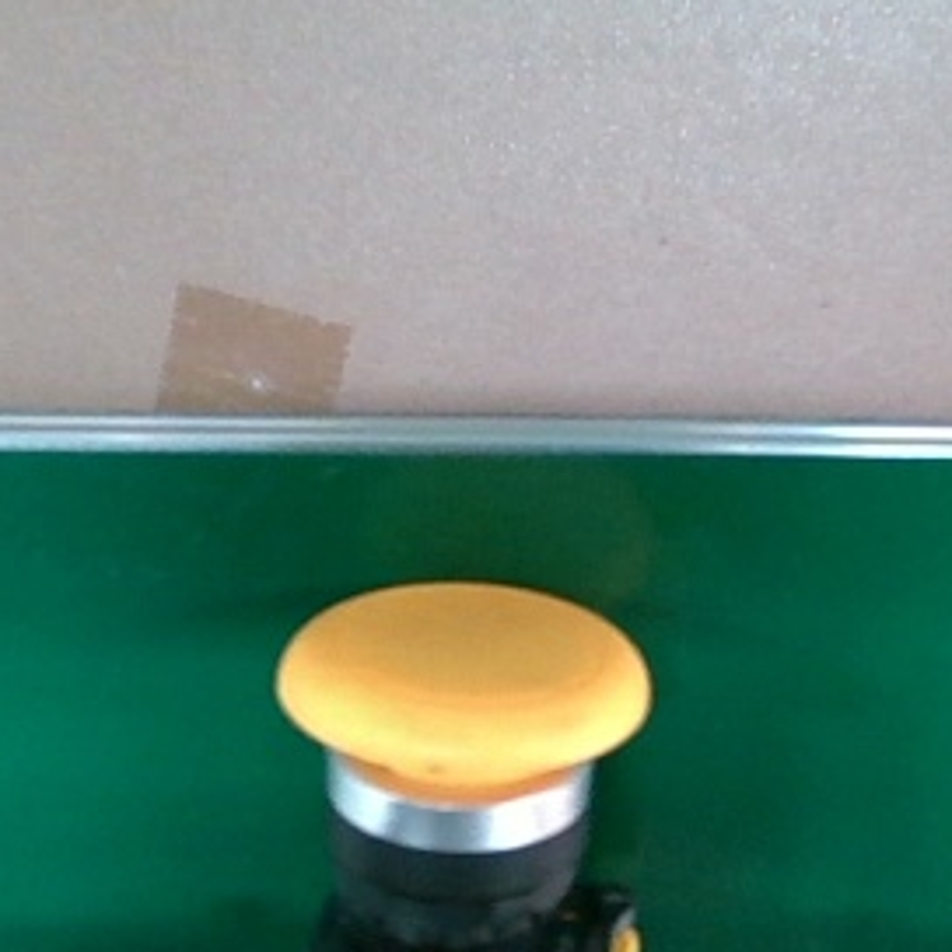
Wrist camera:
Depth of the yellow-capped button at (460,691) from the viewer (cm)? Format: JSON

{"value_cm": 14.2}

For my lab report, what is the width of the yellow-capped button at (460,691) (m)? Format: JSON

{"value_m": 0.040}

